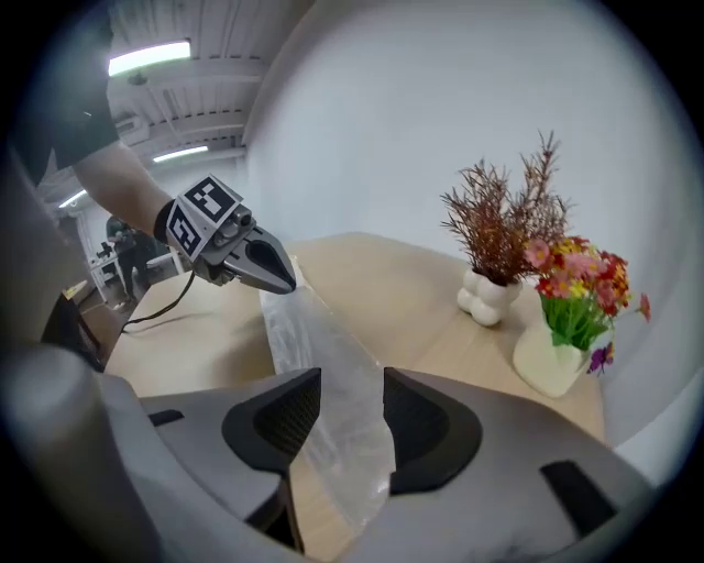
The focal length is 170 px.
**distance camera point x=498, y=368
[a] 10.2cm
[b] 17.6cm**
b

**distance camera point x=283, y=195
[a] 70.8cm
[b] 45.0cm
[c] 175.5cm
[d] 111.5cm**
c

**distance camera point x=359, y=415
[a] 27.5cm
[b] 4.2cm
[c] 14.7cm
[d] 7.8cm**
c

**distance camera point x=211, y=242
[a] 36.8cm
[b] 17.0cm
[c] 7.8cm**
b

